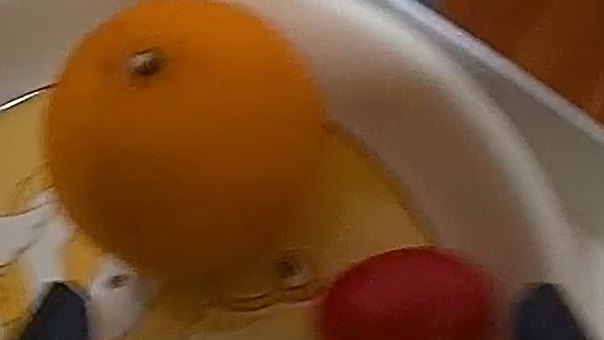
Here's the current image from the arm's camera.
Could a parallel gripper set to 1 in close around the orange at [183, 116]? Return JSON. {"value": false}
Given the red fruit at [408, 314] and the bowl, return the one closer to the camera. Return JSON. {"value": "red fruit"}
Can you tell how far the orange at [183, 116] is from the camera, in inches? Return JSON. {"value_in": 4.7}
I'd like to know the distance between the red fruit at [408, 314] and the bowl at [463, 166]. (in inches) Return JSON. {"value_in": 1.5}
